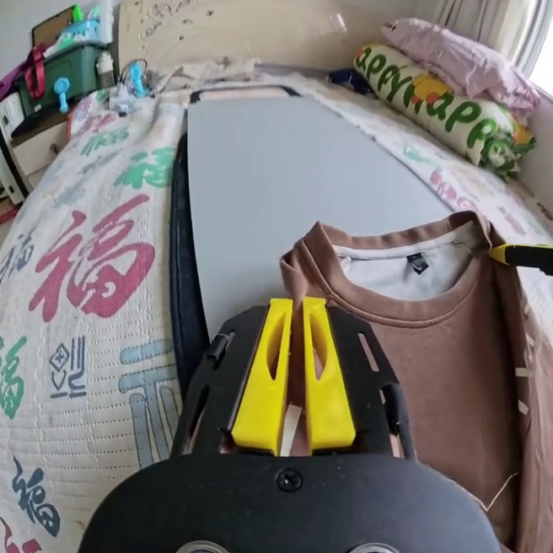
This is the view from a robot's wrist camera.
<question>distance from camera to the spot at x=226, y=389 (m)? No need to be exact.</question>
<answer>~0.07 metres</answer>
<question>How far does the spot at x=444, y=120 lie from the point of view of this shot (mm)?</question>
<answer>~625 millimetres</answer>
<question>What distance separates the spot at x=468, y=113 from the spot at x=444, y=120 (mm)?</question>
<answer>~99 millimetres</answer>
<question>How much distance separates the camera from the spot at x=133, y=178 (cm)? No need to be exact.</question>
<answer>~33 centimetres</answer>
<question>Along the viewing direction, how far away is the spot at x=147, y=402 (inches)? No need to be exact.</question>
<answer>~6 inches</answer>
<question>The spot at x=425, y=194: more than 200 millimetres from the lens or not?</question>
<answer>yep</answer>
